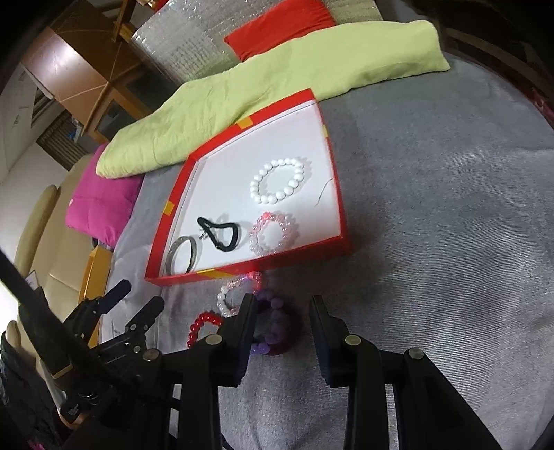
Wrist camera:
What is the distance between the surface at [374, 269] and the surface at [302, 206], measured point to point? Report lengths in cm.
Roughly 9.0 centimeters.

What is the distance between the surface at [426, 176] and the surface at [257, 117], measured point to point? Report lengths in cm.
Roughly 27.3 centimeters.

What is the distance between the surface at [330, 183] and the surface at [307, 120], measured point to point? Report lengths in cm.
Roughly 13.4 centimeters.

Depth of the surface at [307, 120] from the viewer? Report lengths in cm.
Close to 26.3 centimeters.

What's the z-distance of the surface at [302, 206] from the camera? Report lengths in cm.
The depth is 19.8 centimeters.

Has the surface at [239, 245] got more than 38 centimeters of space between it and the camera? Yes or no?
no

